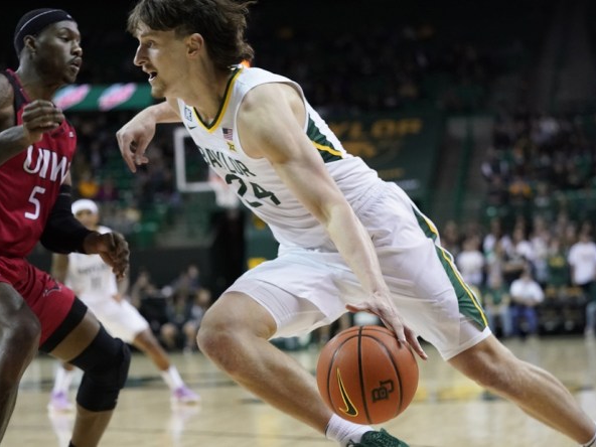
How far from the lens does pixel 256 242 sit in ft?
58.2

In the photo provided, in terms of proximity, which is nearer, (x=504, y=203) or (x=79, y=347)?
(x=79, y=347)

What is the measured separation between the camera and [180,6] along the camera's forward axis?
3769 mm

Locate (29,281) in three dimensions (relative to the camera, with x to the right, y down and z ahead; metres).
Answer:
(-1.18, 0.25, 4.31)

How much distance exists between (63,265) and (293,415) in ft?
17.5

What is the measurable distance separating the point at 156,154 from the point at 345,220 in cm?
1888

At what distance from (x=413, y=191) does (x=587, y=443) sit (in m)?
15.9

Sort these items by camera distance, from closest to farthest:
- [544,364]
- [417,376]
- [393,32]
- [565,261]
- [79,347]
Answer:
[417,376] → [79,347] → [544,364] → [565,261] → [393,32]

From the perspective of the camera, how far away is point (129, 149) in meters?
4.49

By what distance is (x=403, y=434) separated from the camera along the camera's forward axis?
6.06 m

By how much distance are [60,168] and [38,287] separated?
1.84ft

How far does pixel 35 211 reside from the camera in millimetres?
4419

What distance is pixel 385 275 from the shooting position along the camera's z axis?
397 centimetres

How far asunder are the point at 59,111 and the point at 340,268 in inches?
50.4

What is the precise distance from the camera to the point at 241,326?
147 inches

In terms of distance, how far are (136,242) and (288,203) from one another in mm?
14935

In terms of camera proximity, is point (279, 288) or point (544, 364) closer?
point (279, 288)

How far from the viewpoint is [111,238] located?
14.7 feet

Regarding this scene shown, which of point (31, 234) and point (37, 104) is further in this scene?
point (31, 234)

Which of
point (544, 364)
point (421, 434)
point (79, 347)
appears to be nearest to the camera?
point (79, 347)

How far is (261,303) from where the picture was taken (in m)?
3.86

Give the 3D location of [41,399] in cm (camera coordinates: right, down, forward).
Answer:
(-246, 169, 946)

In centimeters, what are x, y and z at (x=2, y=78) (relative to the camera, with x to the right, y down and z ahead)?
(-127, -63, 425)
